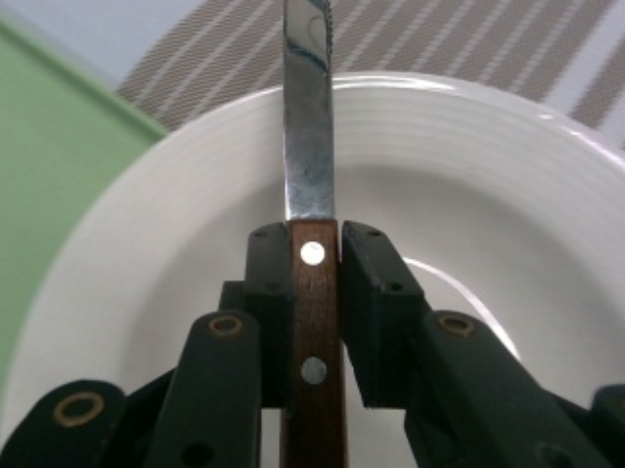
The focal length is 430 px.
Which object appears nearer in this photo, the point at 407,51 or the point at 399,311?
the point at 399,311

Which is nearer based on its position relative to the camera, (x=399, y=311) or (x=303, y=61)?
(x=399, y=311)

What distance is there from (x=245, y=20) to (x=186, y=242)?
121mm

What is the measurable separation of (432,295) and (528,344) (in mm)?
33

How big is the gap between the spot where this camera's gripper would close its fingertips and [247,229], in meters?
0.040

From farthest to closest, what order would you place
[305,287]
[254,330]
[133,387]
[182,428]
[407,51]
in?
[407,51], [133,387], [305,287], [254,330], [182,428]

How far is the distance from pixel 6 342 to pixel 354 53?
0.610ft

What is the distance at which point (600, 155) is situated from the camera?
13.4 cm

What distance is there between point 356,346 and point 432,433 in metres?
0.020

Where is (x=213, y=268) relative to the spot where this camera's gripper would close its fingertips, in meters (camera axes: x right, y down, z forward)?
(-0.033, 0.005, 0.031)

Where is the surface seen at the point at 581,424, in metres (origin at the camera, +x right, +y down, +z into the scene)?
(0.037, 0.026, 0.062)

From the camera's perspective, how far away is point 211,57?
19.1cm

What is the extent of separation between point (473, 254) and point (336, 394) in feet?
0.277

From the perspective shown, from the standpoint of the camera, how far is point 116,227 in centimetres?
13.3

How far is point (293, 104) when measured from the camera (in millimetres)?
104

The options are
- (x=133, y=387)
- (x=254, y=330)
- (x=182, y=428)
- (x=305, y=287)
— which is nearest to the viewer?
(x=182, y=428)

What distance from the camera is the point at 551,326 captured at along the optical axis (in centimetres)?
14.0

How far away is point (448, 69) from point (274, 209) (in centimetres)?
10.3

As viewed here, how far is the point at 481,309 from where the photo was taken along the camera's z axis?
0.147m

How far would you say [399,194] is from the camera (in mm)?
147

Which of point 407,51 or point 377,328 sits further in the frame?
point 407,51

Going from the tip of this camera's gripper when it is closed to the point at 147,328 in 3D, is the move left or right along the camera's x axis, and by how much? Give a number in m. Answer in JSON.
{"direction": "left", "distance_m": 0.052}

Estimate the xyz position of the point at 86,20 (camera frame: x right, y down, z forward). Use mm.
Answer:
(-111, -106, 199)

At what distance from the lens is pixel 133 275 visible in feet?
0.431

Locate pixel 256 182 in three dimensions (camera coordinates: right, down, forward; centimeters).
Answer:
(-1.9, -1.7, 14.0)

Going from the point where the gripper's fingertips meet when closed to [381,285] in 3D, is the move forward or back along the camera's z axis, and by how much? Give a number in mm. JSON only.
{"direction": "back", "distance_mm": 38}

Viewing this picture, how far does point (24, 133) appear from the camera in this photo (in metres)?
0.177
